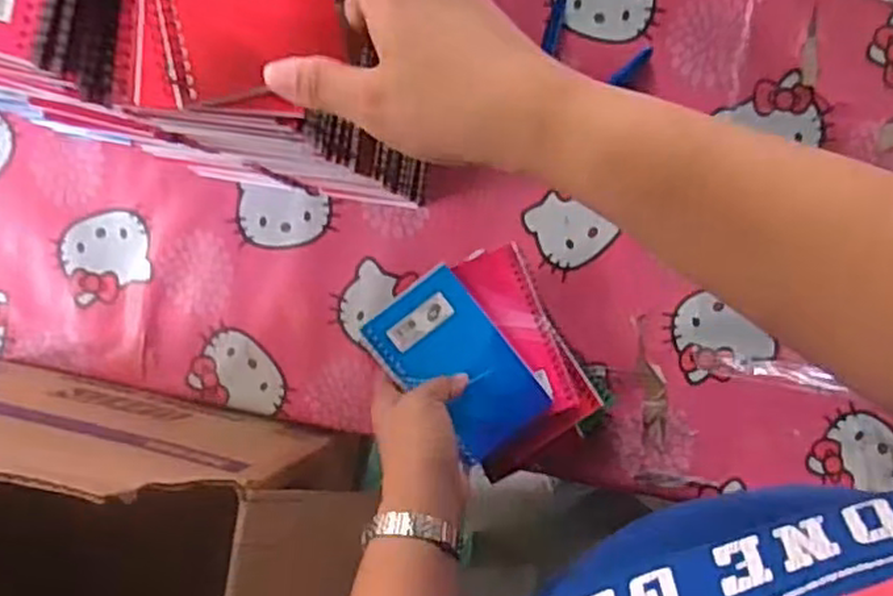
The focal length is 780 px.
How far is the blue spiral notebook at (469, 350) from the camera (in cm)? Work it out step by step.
Edges: (403, 293), (519, 438)
Physical size ≈ 13.8 cm
Size in the image = √((519 - 403)² + (438 - 293)²) = 186 px
Depth = focal length · physical size / size in the image = 780 · 13.8 / 186 = 57.9 cm
